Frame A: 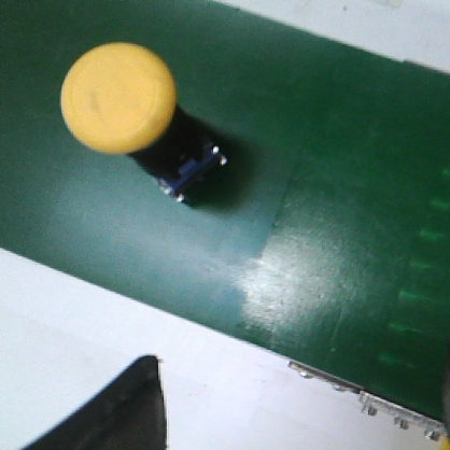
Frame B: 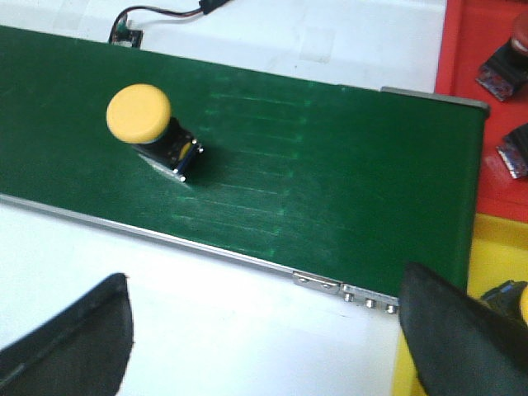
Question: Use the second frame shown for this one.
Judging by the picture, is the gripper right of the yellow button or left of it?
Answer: right

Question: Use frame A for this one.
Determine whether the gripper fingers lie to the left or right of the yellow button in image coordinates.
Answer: right

